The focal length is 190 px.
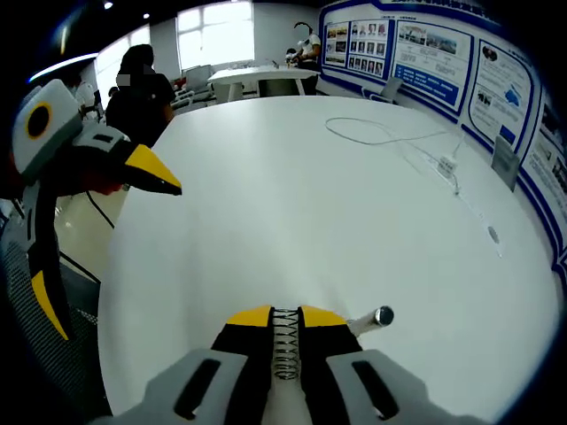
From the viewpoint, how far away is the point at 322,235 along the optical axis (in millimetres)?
180

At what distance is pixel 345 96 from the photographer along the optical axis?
2970mm

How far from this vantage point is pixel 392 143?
33.5cm

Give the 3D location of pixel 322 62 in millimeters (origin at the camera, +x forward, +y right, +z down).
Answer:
(3164, 815, -3655)

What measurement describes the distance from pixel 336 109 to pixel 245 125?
281 millimetres

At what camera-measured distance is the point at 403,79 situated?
5.155ft

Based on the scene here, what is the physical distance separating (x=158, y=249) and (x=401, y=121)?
0.704 m

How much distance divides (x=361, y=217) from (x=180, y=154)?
1.041ft

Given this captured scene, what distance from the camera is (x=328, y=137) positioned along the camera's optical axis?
32.5cm

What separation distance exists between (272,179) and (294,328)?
0.176 m

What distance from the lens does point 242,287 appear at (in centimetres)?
14.5

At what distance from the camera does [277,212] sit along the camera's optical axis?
19.9 cm

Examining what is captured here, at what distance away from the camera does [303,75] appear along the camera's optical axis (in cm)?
158.5

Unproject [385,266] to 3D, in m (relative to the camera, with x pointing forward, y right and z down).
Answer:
(0.157, 0.095, 0.046)

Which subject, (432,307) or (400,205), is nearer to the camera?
(432,307)

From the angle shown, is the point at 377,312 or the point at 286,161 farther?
the point at 286,161

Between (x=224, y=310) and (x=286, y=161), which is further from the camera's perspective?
(x=286, y=161)
